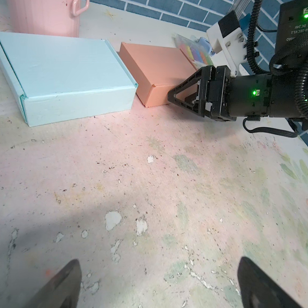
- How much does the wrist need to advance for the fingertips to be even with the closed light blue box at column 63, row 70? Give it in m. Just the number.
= 0.196
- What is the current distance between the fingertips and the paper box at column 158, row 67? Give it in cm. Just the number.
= 31.6
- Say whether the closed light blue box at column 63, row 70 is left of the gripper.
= Yes
